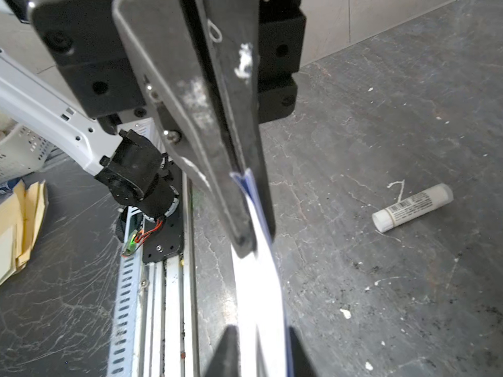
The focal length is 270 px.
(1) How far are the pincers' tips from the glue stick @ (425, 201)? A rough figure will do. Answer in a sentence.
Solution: The separation between the fingertips and the glue stick @ (425, 201) measures 13 inches.
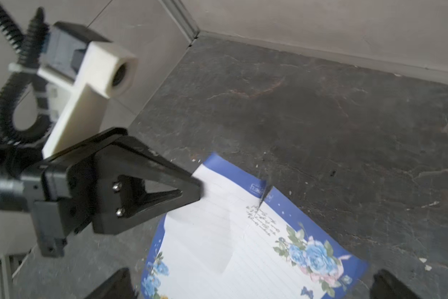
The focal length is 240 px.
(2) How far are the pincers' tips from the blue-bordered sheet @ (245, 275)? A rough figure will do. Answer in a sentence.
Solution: The separation between the fingertips and the blue-bordered sheet measures 4 inches.
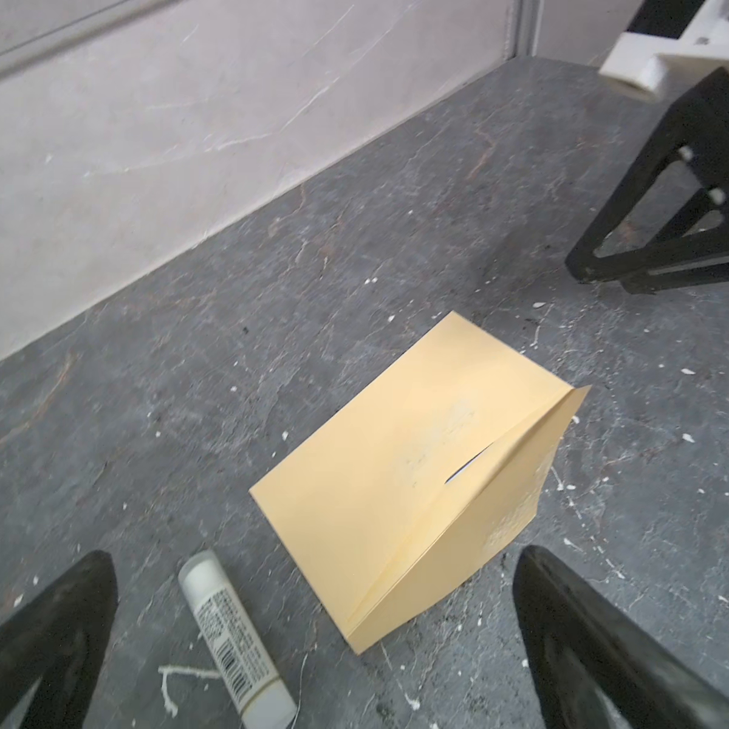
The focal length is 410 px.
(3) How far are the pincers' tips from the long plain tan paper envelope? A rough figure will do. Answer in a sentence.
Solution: The separation between the fingertips and the long plain tan paper envelope measures 8 inches.
